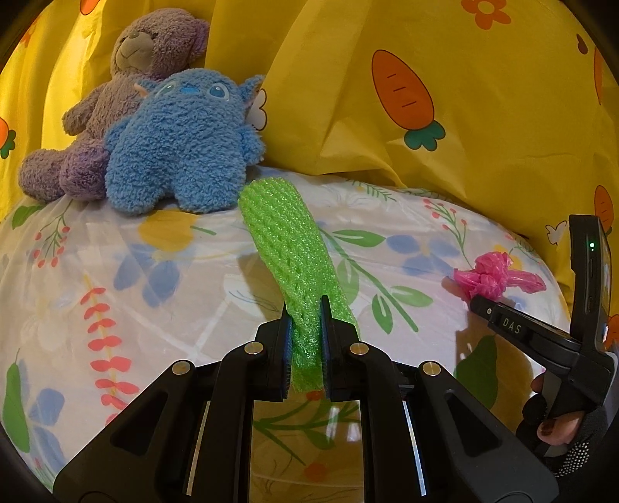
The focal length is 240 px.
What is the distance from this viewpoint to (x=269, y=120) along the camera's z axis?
24.7 centimetres

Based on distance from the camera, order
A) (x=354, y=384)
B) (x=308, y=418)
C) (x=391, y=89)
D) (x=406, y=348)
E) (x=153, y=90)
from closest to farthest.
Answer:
(x=354, y=384), (x=308, y=418), (x=406, y=348), (x=153, y=90), (x=391, y=89)

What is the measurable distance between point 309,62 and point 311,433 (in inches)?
11.96

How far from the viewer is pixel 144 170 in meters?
0.186

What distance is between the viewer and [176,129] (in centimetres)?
18.8

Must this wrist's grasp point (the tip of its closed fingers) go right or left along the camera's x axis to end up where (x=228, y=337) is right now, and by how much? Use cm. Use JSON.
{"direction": "left", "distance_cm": 5.2}

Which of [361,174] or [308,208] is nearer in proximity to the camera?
[308,208]

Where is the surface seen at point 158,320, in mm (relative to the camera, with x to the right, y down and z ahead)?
(-105, 52, 139)

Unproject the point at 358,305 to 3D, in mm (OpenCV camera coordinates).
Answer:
(42, 47, 183)

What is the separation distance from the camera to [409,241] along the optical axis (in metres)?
0.252

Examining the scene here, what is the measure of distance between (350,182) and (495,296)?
227 mm

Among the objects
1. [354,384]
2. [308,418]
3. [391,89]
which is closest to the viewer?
[354,384]

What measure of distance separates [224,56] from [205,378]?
35.9cm

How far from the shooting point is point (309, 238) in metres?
0.128

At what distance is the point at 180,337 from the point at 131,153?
0.185 metres

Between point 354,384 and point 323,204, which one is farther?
point 323,204

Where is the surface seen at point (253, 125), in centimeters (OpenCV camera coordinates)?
(-6.6, -15.0, 26.1)

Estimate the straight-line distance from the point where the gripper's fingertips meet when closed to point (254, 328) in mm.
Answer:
47

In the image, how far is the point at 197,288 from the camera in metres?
0.166

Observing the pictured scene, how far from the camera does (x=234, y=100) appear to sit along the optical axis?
0.235m

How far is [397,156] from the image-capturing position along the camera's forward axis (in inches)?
12.91

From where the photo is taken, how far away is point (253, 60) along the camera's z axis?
24.4 centimetres

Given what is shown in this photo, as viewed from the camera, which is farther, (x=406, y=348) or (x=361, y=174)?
(x=361, y=174)

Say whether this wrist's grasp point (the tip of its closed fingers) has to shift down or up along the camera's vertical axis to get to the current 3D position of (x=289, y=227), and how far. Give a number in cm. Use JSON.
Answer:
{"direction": "up", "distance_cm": 4.5}

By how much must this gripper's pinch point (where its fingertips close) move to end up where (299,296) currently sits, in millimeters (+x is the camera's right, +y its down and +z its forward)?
(-3, -12, -24)

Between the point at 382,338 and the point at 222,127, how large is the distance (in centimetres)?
25.0

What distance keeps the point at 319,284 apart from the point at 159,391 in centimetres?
8.5
